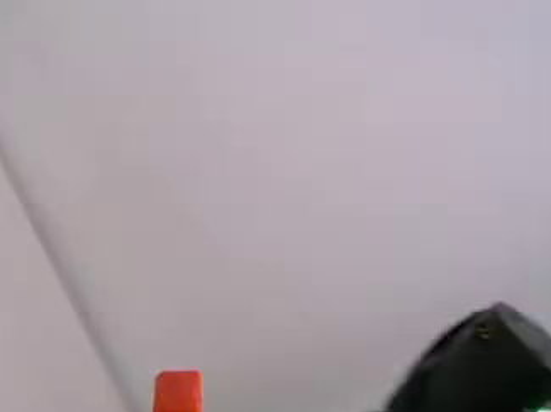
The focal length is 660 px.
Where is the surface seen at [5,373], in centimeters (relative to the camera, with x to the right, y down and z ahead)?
(-30.8, 19.2, 71.3)

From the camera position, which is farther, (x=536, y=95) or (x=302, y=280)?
(x=302, y=280)

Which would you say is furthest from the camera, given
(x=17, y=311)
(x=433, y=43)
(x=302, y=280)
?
(x=302, y=280)

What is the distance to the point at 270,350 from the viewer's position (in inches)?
37.40

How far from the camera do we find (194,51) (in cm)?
87.1

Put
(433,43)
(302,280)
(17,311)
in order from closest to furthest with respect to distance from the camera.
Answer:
(17,311) → (433,43) → (302,280)

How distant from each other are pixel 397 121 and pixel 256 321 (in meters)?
0.331

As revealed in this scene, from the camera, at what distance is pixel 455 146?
879 millimetres

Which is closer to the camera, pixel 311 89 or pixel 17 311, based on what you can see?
pixel 17 311

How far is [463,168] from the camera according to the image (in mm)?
884

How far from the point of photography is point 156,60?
876 millimetres

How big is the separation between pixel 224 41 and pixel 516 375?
0.683 metres

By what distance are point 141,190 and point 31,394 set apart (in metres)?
0.314

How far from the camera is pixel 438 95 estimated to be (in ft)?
2.842

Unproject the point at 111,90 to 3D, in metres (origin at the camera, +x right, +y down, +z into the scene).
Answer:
(-0.222, -0.155, 0.888)

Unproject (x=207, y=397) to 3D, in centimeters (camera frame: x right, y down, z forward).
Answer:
(-10.2, 28.8, 97.1)

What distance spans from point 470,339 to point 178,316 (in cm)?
71.6

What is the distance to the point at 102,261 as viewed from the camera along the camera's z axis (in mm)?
937

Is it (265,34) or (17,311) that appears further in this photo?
(265,34)

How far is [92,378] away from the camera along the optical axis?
0.914 meters

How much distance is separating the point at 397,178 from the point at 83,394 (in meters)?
0.512

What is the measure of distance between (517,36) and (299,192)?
0.319 m

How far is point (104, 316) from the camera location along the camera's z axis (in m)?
0.953
